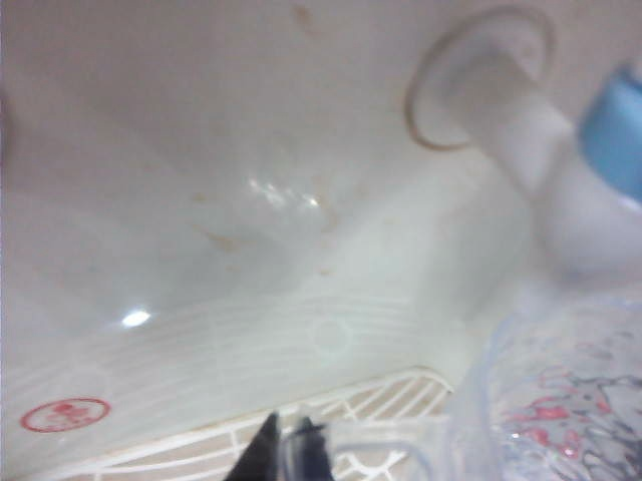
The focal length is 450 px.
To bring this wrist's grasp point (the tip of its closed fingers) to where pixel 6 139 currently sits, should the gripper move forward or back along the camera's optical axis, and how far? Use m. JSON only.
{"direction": "back", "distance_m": 0.022}

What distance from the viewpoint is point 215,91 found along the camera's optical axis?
78 mm

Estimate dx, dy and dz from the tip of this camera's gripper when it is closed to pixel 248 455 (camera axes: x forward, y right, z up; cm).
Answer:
(-1.4, -0.5, 0.0)

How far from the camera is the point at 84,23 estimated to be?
6.4cm

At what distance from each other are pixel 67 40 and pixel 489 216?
116 mm

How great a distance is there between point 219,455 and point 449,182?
155 mm

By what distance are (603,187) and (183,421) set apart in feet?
0.577

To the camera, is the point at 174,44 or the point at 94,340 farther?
the point at 94,340

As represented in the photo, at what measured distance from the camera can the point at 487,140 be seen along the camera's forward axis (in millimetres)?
89

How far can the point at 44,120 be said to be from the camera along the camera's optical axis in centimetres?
7.3

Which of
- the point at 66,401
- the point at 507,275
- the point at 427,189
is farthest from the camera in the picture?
the point at 507,275

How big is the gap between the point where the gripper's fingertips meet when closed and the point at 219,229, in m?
0.045

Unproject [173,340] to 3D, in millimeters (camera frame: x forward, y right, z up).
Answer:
(135, -46, -29)

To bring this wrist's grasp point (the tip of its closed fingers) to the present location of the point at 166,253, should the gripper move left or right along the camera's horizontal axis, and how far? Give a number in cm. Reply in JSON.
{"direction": "left", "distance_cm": 2.8}

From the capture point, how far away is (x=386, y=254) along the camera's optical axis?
0.137m

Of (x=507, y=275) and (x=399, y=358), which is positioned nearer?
(x=507, y=275)

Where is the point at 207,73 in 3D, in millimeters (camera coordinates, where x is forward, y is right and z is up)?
(75, -20, 28)

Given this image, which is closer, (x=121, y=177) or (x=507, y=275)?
(x=121, y=177)

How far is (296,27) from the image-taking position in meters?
0.075

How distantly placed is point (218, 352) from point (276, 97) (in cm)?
9.5

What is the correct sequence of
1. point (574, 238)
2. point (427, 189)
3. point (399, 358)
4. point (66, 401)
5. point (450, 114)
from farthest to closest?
point (399, 358) → point (66, 401) → point (427, 189) → point (450, 114) → point (574, 238)

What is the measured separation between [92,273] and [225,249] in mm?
29

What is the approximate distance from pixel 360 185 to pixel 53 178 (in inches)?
2.48

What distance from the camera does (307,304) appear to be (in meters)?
0.145

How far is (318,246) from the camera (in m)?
0.123

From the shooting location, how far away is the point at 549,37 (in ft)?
0.306

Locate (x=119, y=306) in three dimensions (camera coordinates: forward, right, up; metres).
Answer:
(0.114, -0.052, -0.016)
